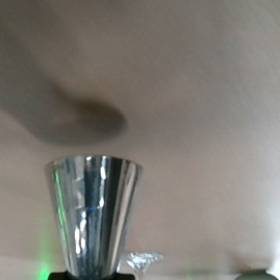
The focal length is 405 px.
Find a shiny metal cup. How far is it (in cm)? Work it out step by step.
Location: (91, 207)
Endpoints: (70, 275), (97, 155)
Apparent span = √((97 - 70)² + (275 - 155)²) = 123 px
Physical span ≈ 4.4 cm
Depth = focal length × physical span / apparent span = 405 × 4.4 / 123 = 14.5 cm
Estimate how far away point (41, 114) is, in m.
0.15
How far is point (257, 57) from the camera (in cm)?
12.4
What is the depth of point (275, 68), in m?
0.13
